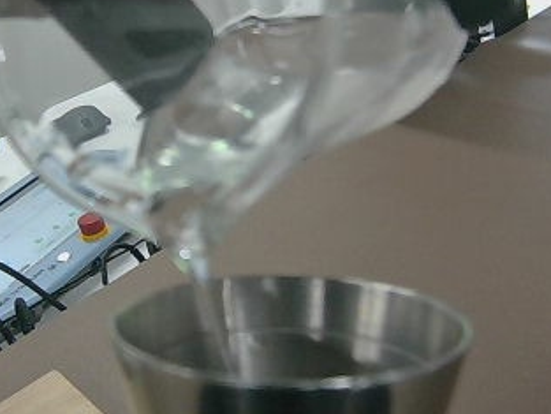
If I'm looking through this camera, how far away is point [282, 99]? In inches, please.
5.0 in
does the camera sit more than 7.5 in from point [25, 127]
No
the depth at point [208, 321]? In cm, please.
12.7 cm
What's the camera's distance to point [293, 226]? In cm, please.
67.6 cm
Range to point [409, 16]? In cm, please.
15.1 cm
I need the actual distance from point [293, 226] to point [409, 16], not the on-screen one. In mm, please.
528 mm
